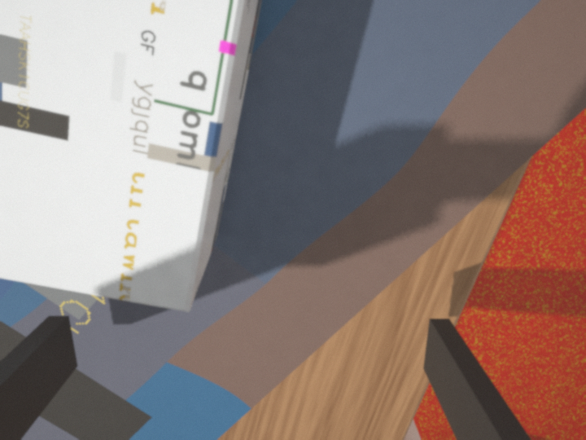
How far is the spot at pixel column 404, row 369 from the end of the gripper fingers?

Around 5.3cm to the spot at pixel column 404, row 369.

Do we move right or left to line up with the spot at pixel column 386, row 329?

Right for the spot at pixel column 386, row 329.

pointing at the spot at pixel column 105, row 429: required horizontal and vertical move

4.8cm to the left and 4.1cm down, roughly.

